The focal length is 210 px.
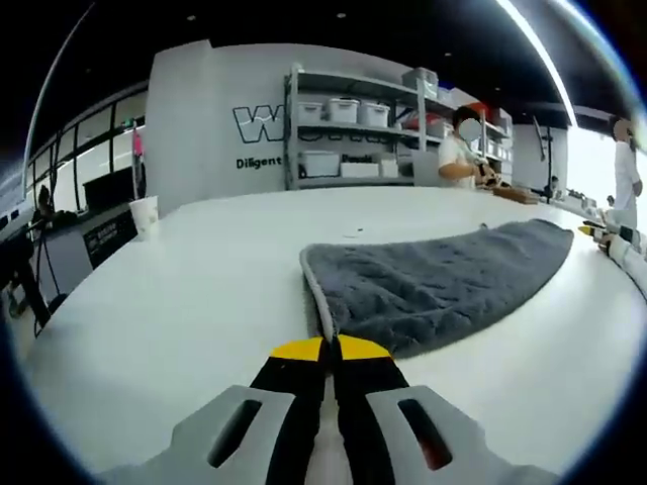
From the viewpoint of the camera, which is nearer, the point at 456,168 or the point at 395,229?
the point at 395,229

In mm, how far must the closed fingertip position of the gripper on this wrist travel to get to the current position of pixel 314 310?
36

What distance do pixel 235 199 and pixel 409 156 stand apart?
8.739 ft

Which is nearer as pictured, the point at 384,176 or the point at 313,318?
the point at 313,318

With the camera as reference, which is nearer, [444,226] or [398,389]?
[398,389]

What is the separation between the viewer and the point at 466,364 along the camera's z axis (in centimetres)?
9.8

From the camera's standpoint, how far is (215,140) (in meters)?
2.00

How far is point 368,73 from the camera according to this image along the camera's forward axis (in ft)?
7.50

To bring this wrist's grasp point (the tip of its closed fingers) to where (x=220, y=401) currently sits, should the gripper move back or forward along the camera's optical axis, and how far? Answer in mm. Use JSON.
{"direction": "back", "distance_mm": 66}

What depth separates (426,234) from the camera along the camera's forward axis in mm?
329

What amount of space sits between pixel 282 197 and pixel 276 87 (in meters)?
2.18

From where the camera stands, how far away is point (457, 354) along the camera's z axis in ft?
0.35

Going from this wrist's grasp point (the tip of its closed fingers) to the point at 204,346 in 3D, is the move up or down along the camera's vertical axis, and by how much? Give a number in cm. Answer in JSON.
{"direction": "down", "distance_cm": 2.3}

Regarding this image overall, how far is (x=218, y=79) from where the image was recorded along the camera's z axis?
171.5 cm

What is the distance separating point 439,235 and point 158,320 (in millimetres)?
392

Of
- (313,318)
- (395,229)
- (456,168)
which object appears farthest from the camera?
(456,168)

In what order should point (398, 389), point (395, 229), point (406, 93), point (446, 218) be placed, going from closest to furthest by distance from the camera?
point (398, 389)
point (395, 229)
point (446, 218)
point (406, 93)

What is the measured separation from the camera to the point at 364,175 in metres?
2.36

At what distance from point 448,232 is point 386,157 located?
2.44 metres

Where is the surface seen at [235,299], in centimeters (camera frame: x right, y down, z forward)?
(-8.3, 5.2, 17.6)

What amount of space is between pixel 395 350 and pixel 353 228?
26.3 cm

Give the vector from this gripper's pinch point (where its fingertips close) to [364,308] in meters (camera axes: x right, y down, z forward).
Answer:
(0.028, -0.004, 0.019)

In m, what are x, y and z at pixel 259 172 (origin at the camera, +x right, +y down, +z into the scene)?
(-0.801, -0.817, 2.335)

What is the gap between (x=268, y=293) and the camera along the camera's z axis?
18.6 cm

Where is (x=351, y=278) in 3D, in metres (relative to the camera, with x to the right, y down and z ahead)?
(0.021, 0.032, 0.188)

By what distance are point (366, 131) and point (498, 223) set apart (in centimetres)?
229.9

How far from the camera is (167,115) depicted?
1.59 meters
